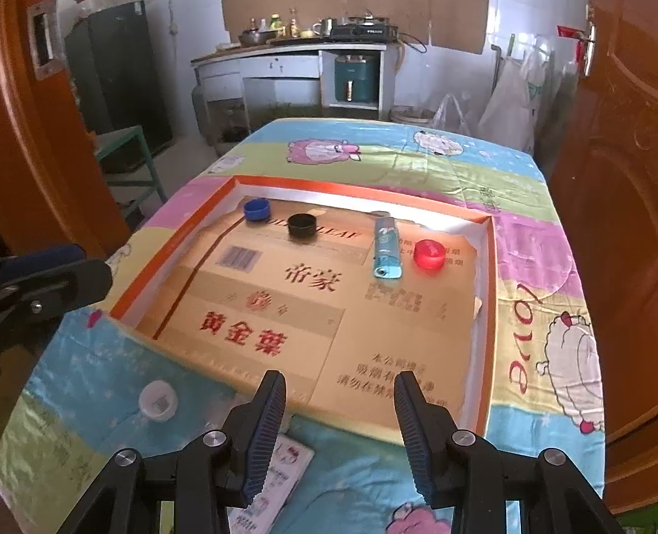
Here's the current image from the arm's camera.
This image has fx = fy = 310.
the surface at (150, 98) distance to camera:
2109 mm
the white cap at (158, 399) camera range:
190 mm
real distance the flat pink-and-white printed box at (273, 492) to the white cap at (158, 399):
110 mm
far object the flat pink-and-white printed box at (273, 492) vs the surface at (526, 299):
the surface at (526, 299)
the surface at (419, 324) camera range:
231 mm
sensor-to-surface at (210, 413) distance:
192 mm
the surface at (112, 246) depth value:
334 mm
